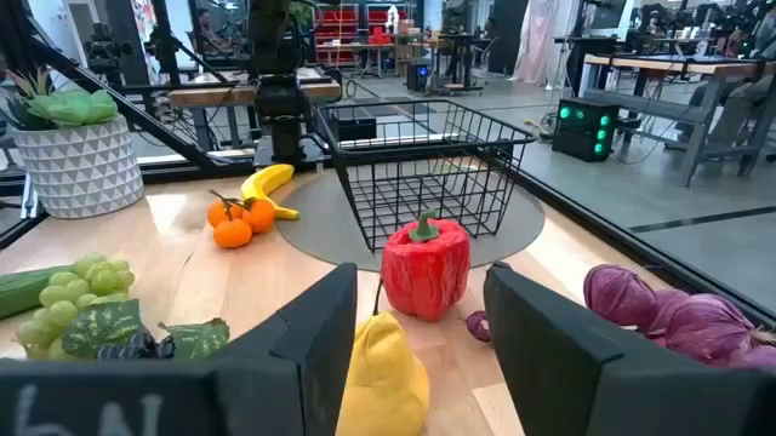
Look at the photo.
**How far off are the gripper fingertips from the lemon at (382, 376) in millimeters?**
around 126 millimeters

